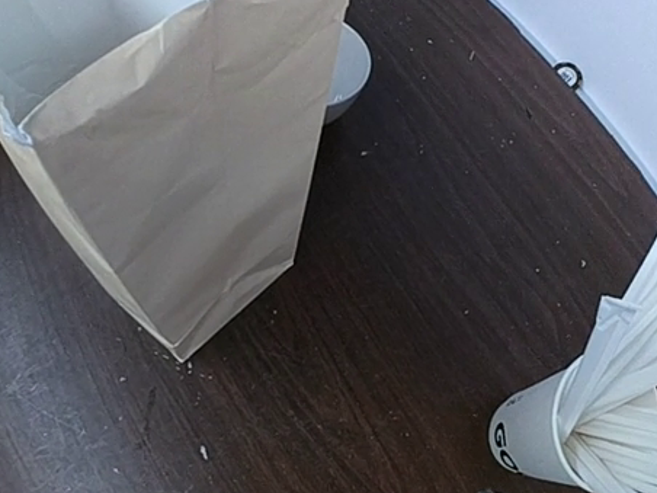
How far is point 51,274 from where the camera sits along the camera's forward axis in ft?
1.11

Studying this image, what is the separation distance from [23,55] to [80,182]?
22.1 cm

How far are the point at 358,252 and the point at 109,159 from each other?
27.8 centimetres

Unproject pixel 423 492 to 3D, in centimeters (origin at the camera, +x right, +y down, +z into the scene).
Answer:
(6.8, 17.4, 31.7)

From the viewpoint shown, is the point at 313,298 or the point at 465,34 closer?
the point at 313,298

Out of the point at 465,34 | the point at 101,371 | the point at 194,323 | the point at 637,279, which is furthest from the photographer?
the point at 465,34

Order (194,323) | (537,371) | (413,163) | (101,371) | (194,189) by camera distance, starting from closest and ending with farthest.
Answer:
(194,189), (194,323), (101,371), (537,371), (413,163)

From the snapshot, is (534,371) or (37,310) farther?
(534,371)

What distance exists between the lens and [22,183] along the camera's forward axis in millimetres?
364

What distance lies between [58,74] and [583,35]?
0.55m

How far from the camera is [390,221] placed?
1.310 ft

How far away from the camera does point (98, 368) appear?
0.32 m

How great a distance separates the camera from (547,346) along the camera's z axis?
376 millimetres

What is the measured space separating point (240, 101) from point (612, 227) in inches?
16.72

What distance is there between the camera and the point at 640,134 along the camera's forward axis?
49.1 centimetres

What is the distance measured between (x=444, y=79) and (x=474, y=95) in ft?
0.12

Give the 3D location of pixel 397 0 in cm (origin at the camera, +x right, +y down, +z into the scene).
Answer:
(8.0, -28.4, 52.1)

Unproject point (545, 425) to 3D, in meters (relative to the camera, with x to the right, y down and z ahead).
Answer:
(0.124, 0.100, 0.249)

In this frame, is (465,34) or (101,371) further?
(465,34)

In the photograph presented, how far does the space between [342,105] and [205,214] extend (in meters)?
0.21

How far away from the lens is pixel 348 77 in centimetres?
38.9

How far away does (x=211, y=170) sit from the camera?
17.1 centimetres

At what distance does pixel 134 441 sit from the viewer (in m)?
0.30
